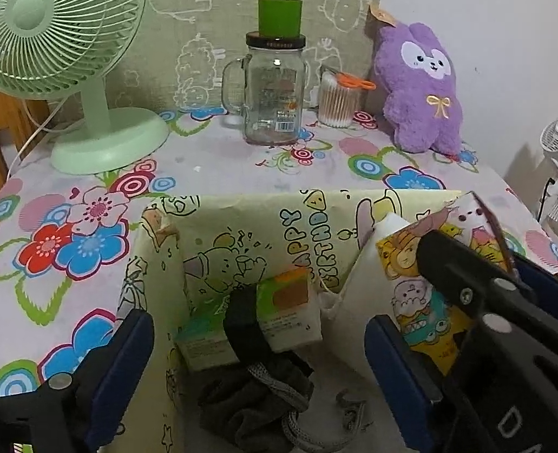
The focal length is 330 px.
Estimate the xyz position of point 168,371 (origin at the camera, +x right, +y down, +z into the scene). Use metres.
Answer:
(-0.050, 0.067, 0.136)

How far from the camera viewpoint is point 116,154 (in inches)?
14.31

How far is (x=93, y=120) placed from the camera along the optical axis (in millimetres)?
370

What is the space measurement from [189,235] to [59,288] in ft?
0.484

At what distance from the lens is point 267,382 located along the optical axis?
14.9 centimetres

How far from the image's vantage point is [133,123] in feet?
1.357

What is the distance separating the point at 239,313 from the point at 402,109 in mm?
386

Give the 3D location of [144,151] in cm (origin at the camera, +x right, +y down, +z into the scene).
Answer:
(-16.8, -9.4, 38.6)

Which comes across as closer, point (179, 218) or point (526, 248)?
point (179, 218)

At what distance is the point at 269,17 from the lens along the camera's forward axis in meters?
0.325

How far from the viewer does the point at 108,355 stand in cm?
7.9

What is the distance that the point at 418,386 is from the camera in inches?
2.83

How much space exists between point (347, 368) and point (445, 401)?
136mm

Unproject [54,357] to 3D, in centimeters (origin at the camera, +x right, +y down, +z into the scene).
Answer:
(-15.7, 9.3, 18.3)

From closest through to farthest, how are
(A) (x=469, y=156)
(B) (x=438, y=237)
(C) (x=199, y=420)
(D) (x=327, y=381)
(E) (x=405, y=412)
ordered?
(E) (x=405, y=412)
(B) (x=438, y=237)
(C) (x=199, y=420)
(D) (x=327, y=381)
(A) (x=469, y=156)

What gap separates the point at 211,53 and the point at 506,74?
1.927 ft

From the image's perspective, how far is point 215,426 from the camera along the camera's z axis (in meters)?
0.142

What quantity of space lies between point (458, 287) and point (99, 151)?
1.299ft

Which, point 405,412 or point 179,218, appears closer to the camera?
point 405,412

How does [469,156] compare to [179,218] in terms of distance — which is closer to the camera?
[179,218]

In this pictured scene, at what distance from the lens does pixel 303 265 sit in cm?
19.9

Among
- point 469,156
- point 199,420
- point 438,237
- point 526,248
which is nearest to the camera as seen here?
point 438,237

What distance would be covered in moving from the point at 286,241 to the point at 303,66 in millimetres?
278
